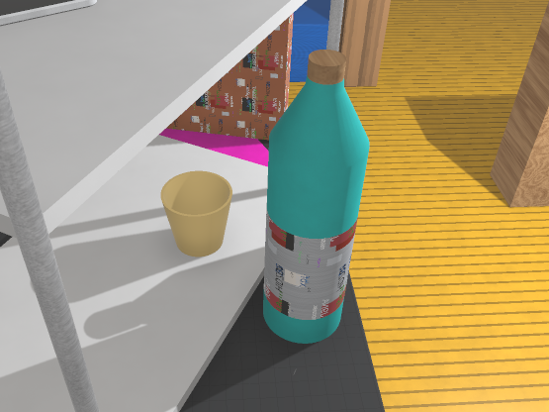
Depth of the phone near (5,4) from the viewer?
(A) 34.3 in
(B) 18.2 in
B
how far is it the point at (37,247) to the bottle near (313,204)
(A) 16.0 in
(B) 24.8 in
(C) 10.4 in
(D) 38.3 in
C
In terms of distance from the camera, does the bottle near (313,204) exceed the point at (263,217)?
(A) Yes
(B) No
B
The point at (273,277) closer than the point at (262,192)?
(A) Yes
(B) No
A
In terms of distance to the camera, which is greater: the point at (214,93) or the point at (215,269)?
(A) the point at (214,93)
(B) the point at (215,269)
A
